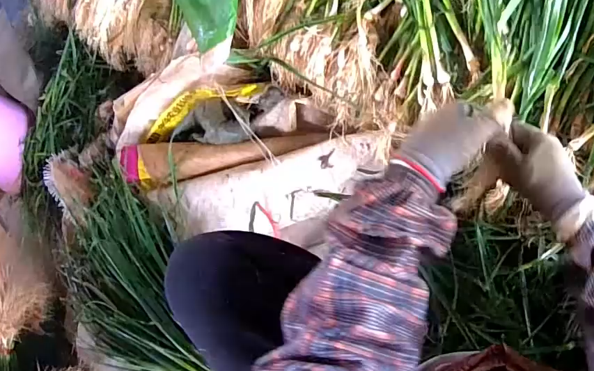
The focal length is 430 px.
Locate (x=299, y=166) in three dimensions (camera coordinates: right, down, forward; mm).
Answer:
(4, -31, 720)

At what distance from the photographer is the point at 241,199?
0.776 meters

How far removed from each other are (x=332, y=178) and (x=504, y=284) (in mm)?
341

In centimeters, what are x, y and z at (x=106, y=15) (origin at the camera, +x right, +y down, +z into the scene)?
(-47.5, -35.0, 88.1)

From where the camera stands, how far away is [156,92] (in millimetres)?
780

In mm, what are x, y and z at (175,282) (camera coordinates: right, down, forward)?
(-135, 104, 439)

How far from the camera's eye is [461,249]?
0.686 metres

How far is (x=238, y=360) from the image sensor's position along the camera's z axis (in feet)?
1.384

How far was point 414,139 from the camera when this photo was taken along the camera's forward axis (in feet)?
1.235

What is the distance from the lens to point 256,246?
0.457 m

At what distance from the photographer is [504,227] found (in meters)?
0.586

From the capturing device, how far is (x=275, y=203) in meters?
0.766

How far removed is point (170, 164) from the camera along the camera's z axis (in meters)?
0.807
